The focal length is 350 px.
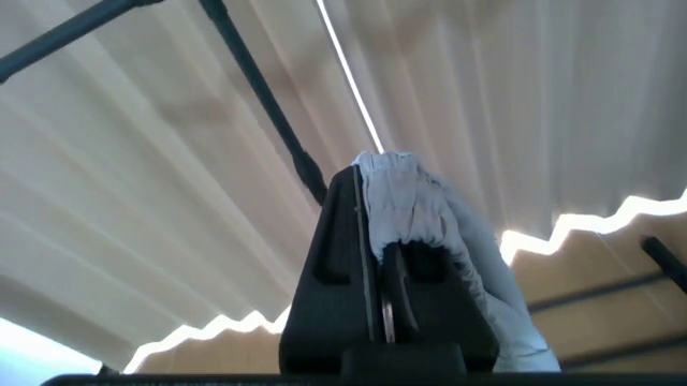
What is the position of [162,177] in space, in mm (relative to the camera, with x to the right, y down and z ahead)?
(-439, -35, 870)

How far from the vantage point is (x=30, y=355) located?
1138mm

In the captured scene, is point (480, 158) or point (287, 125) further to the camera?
point (480, 158)

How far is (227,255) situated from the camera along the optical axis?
3.541ft

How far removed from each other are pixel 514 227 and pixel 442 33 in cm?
68.2

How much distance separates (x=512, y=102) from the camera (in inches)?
30.83

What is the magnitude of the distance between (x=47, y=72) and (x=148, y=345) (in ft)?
3.728

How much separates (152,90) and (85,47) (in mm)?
128

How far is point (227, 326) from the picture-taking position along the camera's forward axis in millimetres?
1325

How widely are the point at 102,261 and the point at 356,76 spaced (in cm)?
92.4

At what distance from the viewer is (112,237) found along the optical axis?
0.983 m

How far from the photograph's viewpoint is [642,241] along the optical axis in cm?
101.1

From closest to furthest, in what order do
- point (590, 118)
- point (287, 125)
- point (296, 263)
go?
point (287, 125)
point (590, 118)
point (296, 263)

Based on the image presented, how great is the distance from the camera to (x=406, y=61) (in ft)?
2.353

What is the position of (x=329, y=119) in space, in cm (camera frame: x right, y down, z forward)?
(-2.4, -16.3, 79.5)

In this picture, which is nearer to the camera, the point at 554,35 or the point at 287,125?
the point at 287,125

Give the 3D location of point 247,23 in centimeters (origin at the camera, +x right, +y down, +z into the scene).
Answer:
(-17.2, -31.5, 65.5)

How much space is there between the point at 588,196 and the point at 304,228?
2.750 ft

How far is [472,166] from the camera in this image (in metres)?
0.871

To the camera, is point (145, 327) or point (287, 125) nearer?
point (287, 125)

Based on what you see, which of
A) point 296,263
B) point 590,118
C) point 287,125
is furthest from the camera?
point 296,263

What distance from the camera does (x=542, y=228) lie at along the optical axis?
106.0cm

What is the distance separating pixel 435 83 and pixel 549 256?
718mm
